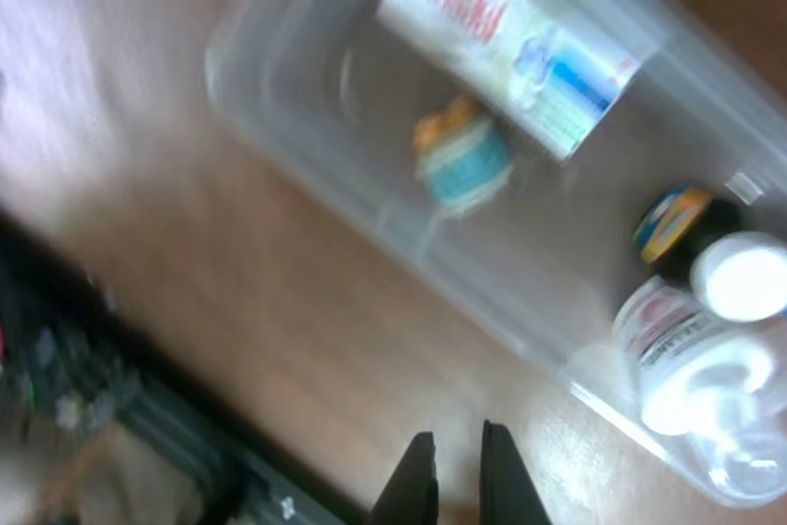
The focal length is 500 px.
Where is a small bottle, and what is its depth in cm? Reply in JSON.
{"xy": [729, 262], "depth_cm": 18.9}
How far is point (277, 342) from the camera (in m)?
0.360
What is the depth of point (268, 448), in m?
0.388
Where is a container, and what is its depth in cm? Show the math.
Position in the image: (325, 90)
Opposite edges: (480, 321), (705, 36)
Size in pixels = sqrt((705 - 480)^2 + (321 - 36)^2) = 363 px
Real size: about 20.6 cm
Depth = focal length * real size / size in pixels = 500 * 20.6 / 363 = 28.4 cm
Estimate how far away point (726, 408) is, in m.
0.208
